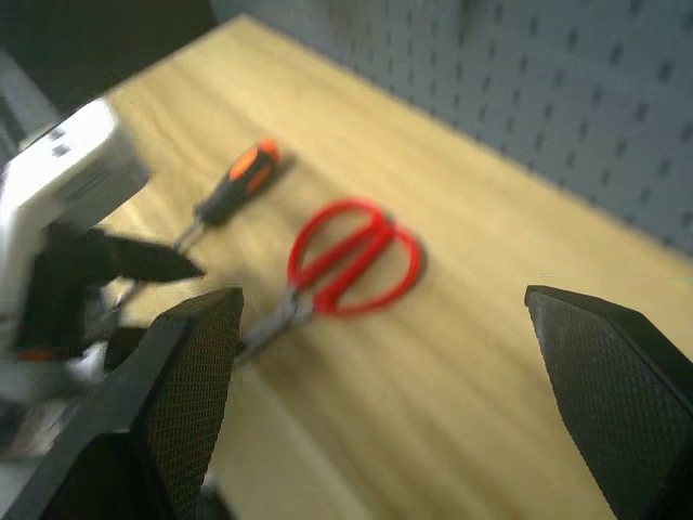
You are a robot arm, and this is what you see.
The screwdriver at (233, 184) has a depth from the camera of 35.9 cm.
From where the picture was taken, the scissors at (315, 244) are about 33.3 cm away.
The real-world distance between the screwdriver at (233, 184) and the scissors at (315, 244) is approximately 9.1 cm.
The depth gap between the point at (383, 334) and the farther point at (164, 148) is 15.0 cm.
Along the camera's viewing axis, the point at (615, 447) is 7.1 cm out.
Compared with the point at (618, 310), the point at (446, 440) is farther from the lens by 16.4 cm.
